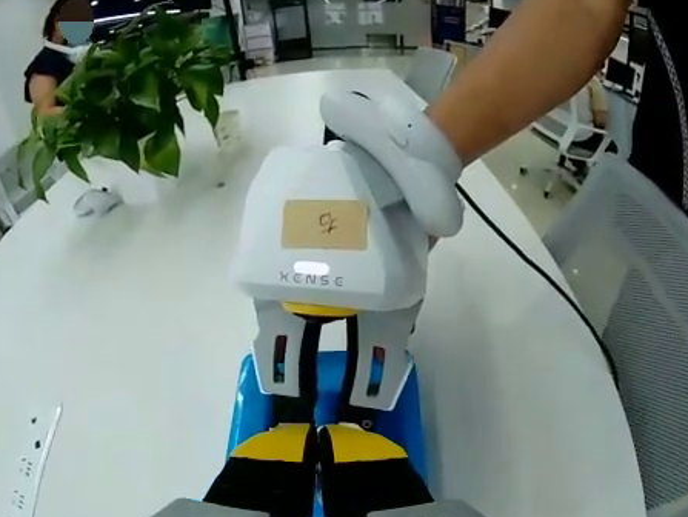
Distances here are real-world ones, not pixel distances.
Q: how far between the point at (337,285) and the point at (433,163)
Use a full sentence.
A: Taking depth into account, the point at (337,285) and the point at (433,163) are 4.8 cm apart.
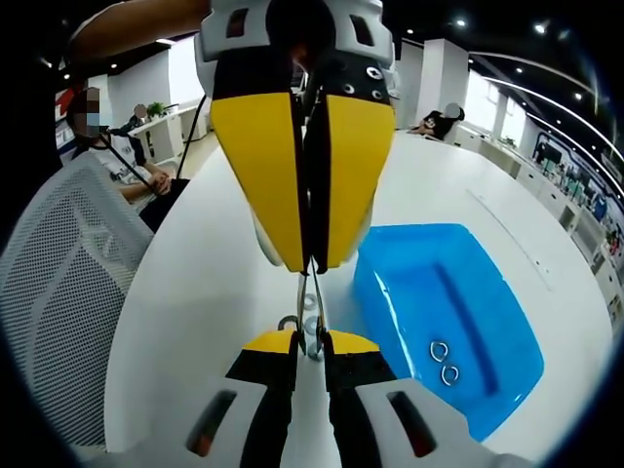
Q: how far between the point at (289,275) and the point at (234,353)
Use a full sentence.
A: Taking depth into account, the point at (289,275) and the point at (234,353) are 8.5 cm apart.
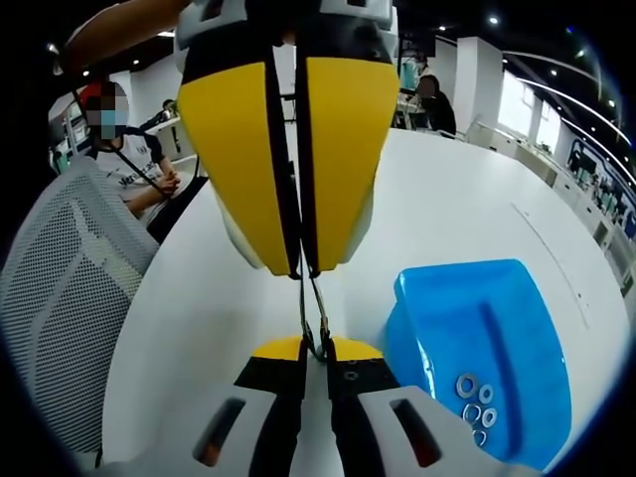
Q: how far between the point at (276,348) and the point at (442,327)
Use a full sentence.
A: Taking depth into account, the point at (276,348) and the point at (442,327) are 12.3 cm apart.
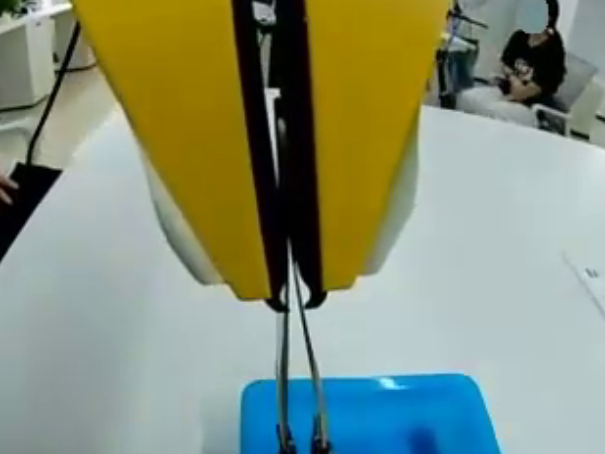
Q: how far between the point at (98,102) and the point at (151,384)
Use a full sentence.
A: Taking depth into account, the point at (98,102) and the point at (151,384) are 313.0 cm apart.
